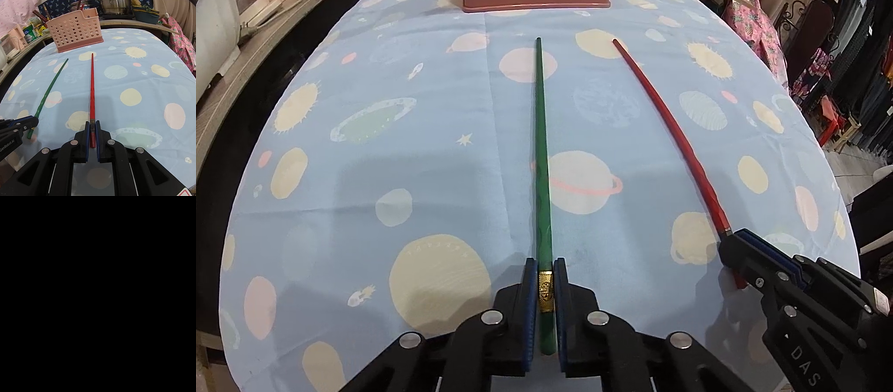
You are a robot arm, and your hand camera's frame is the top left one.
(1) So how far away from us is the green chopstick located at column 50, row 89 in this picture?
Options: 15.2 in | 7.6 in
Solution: 7.6 in
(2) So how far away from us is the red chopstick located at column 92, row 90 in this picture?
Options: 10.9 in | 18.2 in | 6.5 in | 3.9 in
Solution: 6.5 in
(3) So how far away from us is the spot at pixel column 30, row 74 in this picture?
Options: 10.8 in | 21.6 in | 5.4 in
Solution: 10.8 in
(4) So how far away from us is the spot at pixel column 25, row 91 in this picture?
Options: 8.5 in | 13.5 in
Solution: 8.5 in
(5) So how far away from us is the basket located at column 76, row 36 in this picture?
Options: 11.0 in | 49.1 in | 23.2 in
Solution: 11.0 in
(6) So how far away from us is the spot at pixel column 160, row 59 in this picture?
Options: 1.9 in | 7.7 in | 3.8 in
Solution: 7.7 in
